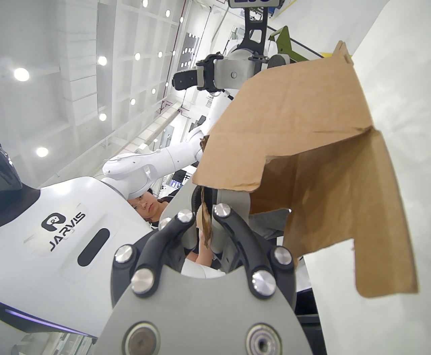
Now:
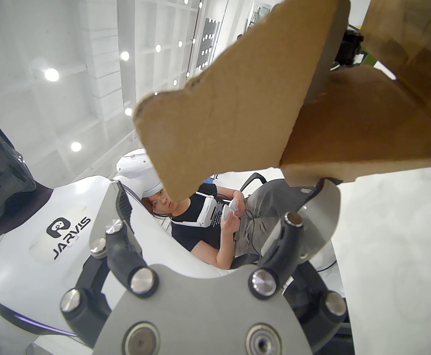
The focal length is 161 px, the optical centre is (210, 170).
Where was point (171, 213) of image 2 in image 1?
[151, 218]
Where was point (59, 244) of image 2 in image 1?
[55, 237]
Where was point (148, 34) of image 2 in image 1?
[128, 41]
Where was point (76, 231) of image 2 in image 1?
[72, 225]
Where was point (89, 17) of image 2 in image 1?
[67, 20]
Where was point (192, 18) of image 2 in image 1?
[172, 31]
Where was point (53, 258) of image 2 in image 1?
[49, 250]
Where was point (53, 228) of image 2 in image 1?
[48, 222]
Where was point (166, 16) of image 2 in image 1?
[147, 26]
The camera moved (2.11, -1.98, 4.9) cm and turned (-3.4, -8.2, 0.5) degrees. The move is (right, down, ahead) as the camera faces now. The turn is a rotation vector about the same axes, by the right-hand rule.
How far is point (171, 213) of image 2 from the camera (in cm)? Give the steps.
Same point in image 1: (151, 218)
Lens distortion: small
Corrected for the turn = (151, 218) rotated by (3.4, 8.2, -0.5) degrees = (177, 206)
Shift in y = 206 − 213 = -7 px, too small to triangulate
Estimated depth ≈ 82.0 cm
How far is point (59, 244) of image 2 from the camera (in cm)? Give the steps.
Same point in image 1: (55, 237)
Lens distortion: too large to triangulate
Estimated depth ≈ 22.7 cm
